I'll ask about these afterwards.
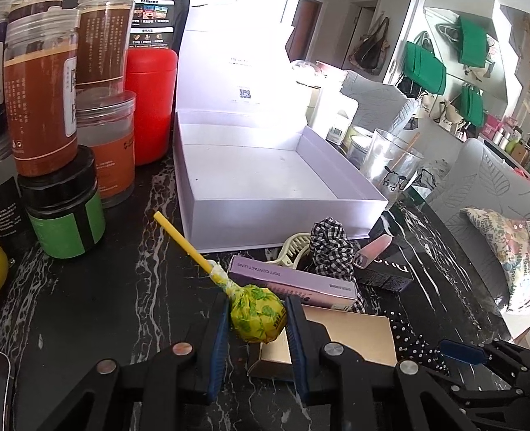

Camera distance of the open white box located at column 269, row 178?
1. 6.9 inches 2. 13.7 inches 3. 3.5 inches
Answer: 2
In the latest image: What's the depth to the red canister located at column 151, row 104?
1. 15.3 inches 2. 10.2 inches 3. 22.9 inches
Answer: 2
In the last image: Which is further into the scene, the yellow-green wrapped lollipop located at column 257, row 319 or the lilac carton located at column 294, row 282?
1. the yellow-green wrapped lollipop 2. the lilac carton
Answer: 2
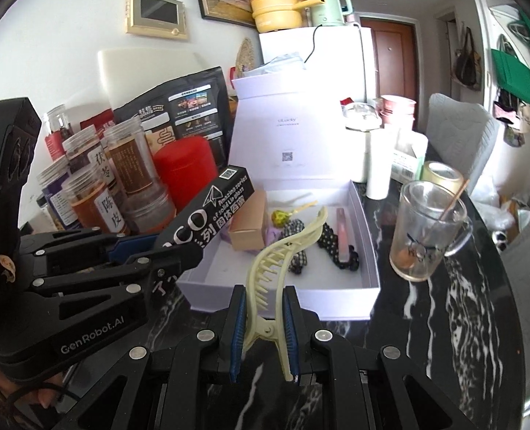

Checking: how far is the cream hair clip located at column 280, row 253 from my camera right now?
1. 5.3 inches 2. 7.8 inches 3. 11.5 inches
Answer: 1
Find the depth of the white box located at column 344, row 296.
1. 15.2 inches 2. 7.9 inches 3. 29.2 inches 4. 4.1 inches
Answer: 2
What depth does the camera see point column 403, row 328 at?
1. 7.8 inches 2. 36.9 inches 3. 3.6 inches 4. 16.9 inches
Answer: 1
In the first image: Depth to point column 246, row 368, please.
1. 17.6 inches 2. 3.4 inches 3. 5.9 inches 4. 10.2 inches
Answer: 3
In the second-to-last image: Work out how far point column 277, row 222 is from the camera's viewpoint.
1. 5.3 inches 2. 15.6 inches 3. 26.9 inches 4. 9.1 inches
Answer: 4
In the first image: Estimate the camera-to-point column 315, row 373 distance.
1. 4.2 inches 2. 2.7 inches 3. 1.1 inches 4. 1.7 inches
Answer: 2
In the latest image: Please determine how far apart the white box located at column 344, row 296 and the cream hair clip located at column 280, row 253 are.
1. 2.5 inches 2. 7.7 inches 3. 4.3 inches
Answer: 3
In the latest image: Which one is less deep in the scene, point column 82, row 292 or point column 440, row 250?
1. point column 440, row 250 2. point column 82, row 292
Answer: 2
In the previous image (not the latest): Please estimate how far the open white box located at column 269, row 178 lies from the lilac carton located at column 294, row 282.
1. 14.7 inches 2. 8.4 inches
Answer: 2
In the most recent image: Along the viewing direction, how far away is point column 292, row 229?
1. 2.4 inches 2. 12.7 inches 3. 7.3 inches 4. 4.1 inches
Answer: 2
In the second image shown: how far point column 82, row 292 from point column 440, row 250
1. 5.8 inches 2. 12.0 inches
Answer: 2
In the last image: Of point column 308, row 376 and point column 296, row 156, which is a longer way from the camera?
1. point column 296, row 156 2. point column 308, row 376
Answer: 1
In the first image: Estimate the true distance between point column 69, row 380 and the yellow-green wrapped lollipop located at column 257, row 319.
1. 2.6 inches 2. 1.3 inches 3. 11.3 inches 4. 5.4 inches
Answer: 4
